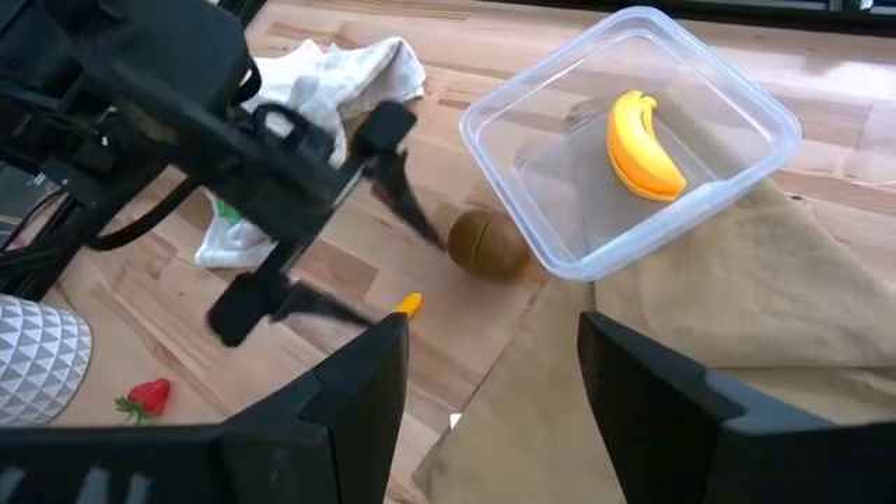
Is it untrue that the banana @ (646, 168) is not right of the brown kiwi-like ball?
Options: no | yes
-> yes
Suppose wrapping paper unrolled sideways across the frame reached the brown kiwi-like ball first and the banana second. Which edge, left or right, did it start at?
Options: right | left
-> left
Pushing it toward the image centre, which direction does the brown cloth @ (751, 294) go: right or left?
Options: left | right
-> left
